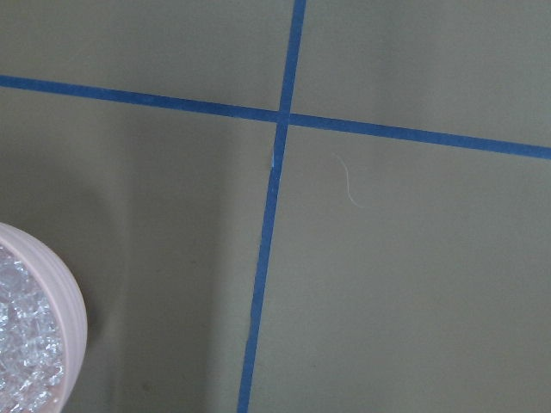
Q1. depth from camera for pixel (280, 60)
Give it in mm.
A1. 348 millimetres.

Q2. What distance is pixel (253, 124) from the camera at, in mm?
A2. 353 millimetres.

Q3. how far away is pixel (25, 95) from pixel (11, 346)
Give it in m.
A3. 0.217 metres.

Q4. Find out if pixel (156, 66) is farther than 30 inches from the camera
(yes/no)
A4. No.

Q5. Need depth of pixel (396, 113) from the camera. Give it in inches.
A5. 13.8 inches.

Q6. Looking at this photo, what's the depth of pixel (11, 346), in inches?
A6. 12.9 inches.

